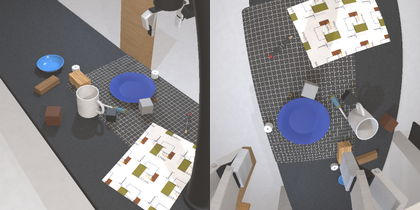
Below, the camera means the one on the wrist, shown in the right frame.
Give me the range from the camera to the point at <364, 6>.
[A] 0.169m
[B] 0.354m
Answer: B
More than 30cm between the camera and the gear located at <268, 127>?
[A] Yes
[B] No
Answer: A
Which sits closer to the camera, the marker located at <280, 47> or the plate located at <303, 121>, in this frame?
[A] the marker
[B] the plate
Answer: A
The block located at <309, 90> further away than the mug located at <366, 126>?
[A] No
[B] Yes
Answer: A
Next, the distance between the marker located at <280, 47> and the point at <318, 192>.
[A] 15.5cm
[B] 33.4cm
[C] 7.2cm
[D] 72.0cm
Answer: D
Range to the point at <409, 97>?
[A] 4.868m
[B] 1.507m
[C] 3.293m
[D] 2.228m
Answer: B
